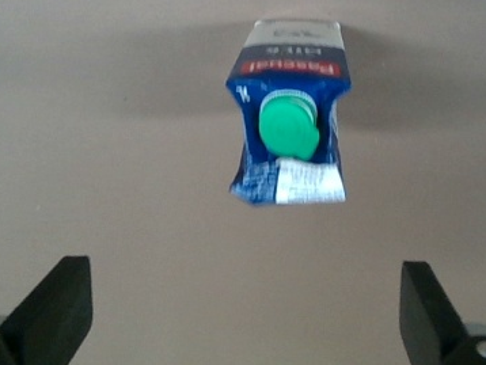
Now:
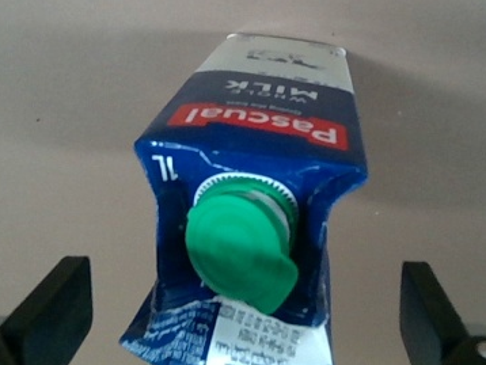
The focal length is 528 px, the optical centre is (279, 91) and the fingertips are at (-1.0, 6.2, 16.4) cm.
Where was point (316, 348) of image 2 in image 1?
[333, 179]
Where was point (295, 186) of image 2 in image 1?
[313, 95]
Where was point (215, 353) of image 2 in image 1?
[280, 191]
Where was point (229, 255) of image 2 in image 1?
[283, 133]
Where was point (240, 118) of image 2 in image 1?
[279, 66]
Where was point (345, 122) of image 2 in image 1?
[337, 62]
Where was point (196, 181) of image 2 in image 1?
[260, 98]
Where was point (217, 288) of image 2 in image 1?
[279, 153]
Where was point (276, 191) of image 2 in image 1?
[303, 99]
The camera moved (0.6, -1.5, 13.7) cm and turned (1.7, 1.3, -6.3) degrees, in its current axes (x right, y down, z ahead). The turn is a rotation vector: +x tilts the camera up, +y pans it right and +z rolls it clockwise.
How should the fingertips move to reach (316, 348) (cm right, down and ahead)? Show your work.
Same point in image 1: (333, 179)
Lens distortion: small
Corrected for the turn = (333, 179) rotated by (-1.7, -1.3, 6.3) degrees = (310, 200)
Parallax in y = 200 - 348 = -148 px
Pixels from centre = 200 - 91 = 109 px
Depth = (focal length * move down - pixels from centre * move ahead) / parallax = (528 * (-1.5) - 109 * 13.7) / (-148) = (-792 - 1493.3) / (-148) = -2285.3 / (-148) = 15.4 cm
Right of the camera = (x - centre x) * depth / focal length = (316 - 279) * 15.4 / 528 = 1.1 cm
Down from the camera = (y - centre y) * depth / focal length = (348 - 91) * 15.4 / 528 = 7.5 cm
From the fingertips = (right, down, depth) - fingertips = (1.1, 7.5, 15.4) - (-1.0, 6.2, 16.4) = (2.1, 1.3, -1.0) cm
Between the fingers? maybe
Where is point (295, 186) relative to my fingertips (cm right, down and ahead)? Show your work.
Same point in image 1: (313, 95)
Lens distortion: small
Corrected for the turn = (313, 95) rotated by (-1.7, -1.3, 6.3) degrees = (300, 114)
Parallax in y = 114 - 186 = -72 px
Pixels from centre = 114 - 91 = 23 px
Depth = (focal length * move down - pixels from centre * move ahead) / parallax = (528 * (-1.5) - 23 * 13.7) / (-72) = (-792 - 315.1) / (-72) = -1107.1 / (-72) = 15.4 cm
Right of the camera = (x - centre x) * depth / focal length = (295 - 279) * 15.4 / 528 = 0.5 cm
Down from the camera = (y - centre y) * depth / focal length = (186 - 91) * 15.4 / 528 = 2.8 cm
From the fingertips = (right, down, depth) - fingertips = (0.5, 2.8, 15.4) - (-1.0, 6.2, 16.4) = (1.5, -3.4, -1.0) cm
Between the fingers? no
